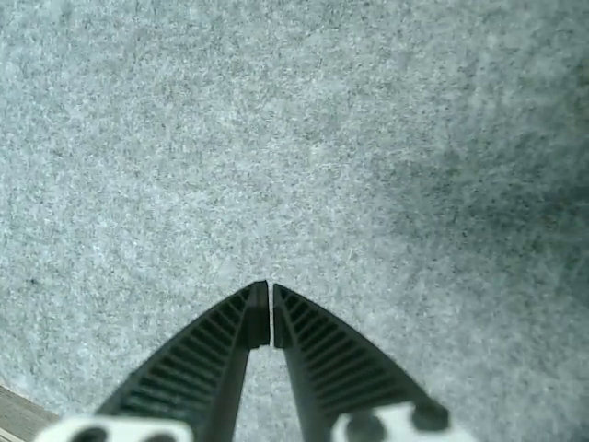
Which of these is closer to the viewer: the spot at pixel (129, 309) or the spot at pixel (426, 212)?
The spot at pixel (426, 212).
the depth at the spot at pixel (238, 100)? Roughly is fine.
21 cm.
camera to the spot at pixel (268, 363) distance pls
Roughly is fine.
21 cm.
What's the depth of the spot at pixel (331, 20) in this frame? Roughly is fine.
19 cm.
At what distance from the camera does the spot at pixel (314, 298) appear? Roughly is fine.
20 cm.
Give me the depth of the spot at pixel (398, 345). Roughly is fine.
19 cm.
